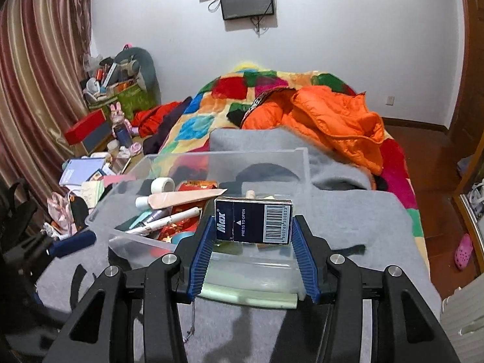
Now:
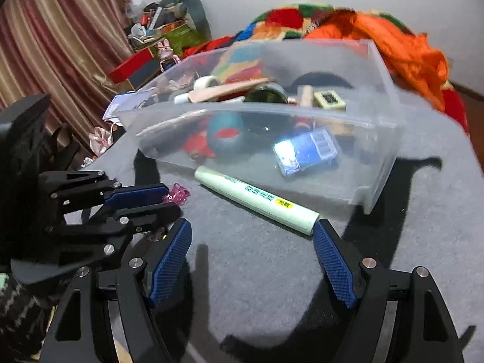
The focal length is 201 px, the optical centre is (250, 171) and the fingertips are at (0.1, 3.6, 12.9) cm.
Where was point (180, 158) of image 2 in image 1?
[150, 260]
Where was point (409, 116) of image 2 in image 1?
[340, 205]
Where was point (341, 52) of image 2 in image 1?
[278, 154]
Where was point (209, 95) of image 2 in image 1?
[167, 204]
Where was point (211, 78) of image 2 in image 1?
[166, 180]
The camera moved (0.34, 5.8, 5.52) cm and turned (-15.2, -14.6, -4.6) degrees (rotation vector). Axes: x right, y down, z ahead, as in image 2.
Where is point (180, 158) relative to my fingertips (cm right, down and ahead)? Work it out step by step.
Same point in image 1: (150, 260)
Lens distortion: too large to triangulate
Depth by eye ~ 18.4 cm
Right of the camera ~ -6.7 cm
Down from the camera ~ -1.2 cm
From the fingertips = (right, down, depth) - fingertips = (-6.7, -1.2, 18.4) - (0.1, 3.6, 12.9) = (-6.8, -4.8, 5.5) cm
If I closed now, would that point be between the fingertips? no
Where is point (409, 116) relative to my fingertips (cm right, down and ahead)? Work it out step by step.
Same point in image 1: (340, 205)
Lens distortion: too large to triangulate
Depth by eye ~ 16.3 cm
Right of the camera ~ 17.5 cm
Down from the camera ~ -6.1 cm
From the fingertips = (right, down, depth) - fingertips = (17.5, -6.1, 16.3) - (0.1, 3.6, 12.9) = (17.4, -9.7, 3.4) cm
If I closed now, would that point be between the fingertips? no
